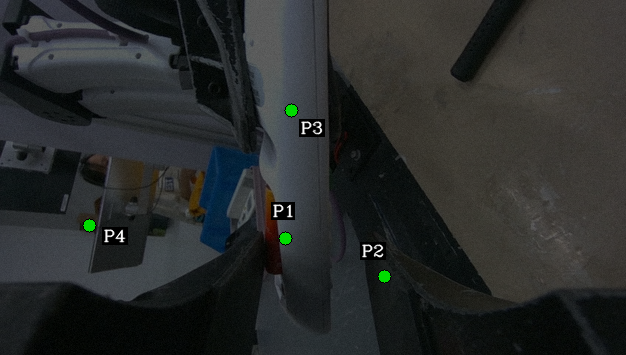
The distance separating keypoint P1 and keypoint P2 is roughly 0.038 m.
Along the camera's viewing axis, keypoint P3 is 0.094 m out.
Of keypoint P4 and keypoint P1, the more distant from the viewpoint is keypoint P4.
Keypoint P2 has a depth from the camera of 0.101 m.
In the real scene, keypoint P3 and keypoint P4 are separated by 3.159 m, point to point.
